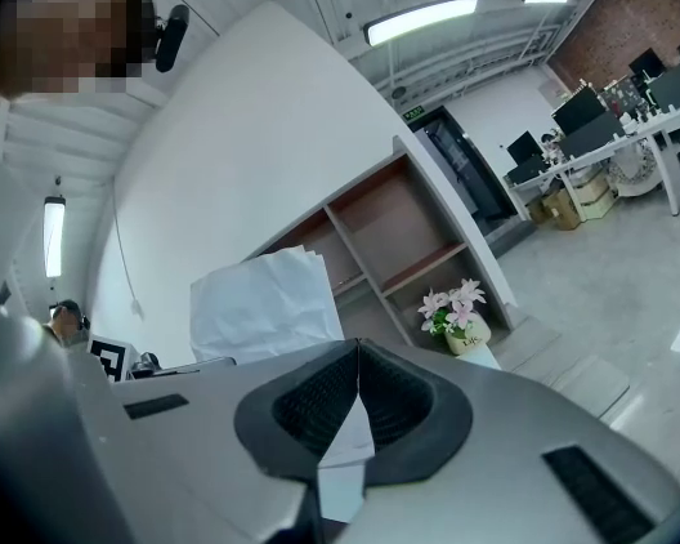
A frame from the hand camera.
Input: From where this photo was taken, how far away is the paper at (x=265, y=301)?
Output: about 28.2 cm
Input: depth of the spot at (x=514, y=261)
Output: about 193.3 cm
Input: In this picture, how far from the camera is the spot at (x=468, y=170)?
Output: about 276.6 cm
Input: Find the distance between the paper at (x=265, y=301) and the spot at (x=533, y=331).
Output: about 58.1 cm
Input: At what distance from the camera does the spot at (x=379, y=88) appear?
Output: about 171.3 cm
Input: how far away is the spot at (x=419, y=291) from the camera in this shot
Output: about 57.3 cm
